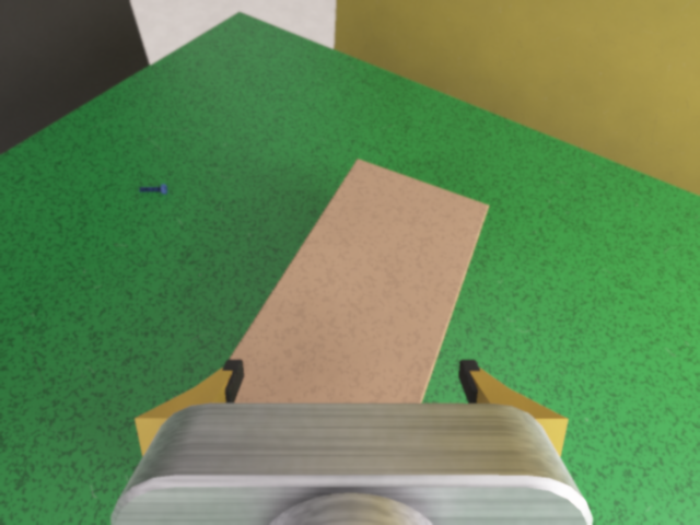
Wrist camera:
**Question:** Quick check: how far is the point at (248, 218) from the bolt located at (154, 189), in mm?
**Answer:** Roughly 74mm

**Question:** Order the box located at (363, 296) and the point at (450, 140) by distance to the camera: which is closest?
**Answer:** The box located at (363, 296)

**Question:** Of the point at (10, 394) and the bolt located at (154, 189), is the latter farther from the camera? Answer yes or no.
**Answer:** Yes

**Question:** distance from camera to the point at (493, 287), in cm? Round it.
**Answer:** Roughly 31cm

